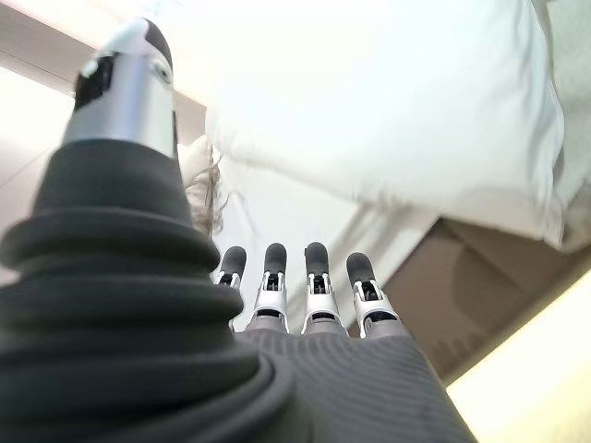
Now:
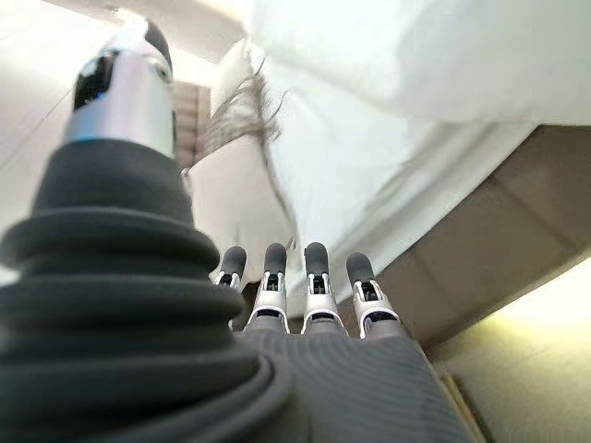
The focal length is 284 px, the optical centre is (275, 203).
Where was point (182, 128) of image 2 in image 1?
hidden
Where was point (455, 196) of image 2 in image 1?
[347, 318]
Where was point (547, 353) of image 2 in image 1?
out of view
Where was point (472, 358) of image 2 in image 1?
out of view
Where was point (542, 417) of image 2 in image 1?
out of view
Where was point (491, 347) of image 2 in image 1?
out of view
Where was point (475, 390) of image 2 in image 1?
out of view
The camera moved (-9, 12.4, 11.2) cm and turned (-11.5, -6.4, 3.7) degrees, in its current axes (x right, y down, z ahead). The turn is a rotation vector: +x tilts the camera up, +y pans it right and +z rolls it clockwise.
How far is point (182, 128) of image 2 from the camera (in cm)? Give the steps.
Match in image 1: hidden, so can't triangulate
Depth ≈ 159.7 cm
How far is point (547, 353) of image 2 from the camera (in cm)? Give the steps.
Match in image 1: out of view, so can't triangulate
Depth ≈ 54.7 cm
